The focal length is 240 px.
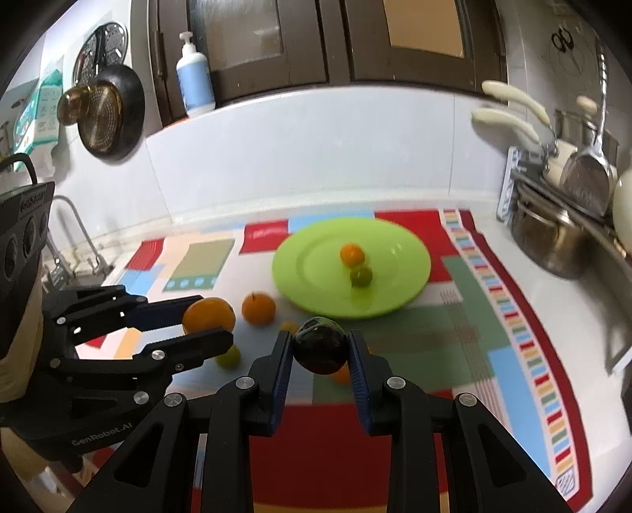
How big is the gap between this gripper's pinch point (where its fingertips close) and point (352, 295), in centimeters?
16.7

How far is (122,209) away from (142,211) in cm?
6.9

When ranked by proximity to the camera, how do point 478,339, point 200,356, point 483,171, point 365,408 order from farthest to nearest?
point 483,171
point 478,339
point 200,356
point 365,408

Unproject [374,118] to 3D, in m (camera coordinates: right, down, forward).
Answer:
(0.090, -0.251, 0.336)

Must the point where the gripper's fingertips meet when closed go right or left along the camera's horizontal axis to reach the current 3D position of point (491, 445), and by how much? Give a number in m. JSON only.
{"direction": "right", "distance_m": 0.050}

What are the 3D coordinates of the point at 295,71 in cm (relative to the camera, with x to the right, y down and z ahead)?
(-4.4, -36.6, 33.3)

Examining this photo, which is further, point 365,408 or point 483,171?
point 483,171

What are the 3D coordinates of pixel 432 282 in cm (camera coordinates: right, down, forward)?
(15.1, 1.5, 30.0)

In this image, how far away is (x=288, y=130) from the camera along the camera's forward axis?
1.162ft

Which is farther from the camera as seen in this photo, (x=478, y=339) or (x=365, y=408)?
(x=478, y=339)

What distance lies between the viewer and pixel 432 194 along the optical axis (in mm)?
411

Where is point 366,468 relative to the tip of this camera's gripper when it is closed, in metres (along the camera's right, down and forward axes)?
(0.037, 0.121, 0.015)

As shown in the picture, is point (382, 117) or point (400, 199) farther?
point (400, 199)

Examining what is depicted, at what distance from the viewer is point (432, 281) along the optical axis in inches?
11.85

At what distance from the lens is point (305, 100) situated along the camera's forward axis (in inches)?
12.60

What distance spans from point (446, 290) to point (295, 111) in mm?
354

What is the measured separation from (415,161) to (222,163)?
13.70 inches

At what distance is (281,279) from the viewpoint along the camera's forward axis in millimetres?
310

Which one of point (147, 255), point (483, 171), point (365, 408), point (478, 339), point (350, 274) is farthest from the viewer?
point (147, 255)

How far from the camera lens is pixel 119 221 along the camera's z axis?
0.458m

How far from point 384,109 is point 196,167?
353 mm

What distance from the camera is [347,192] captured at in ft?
1.392

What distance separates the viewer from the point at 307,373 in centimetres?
22.3

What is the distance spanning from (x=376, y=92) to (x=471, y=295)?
33.8cm

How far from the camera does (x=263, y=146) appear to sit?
0.372m

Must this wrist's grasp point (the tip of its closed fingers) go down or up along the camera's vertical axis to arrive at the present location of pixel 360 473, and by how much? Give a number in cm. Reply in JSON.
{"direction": "down", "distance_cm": 12.4}

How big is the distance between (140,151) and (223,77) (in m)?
0.225
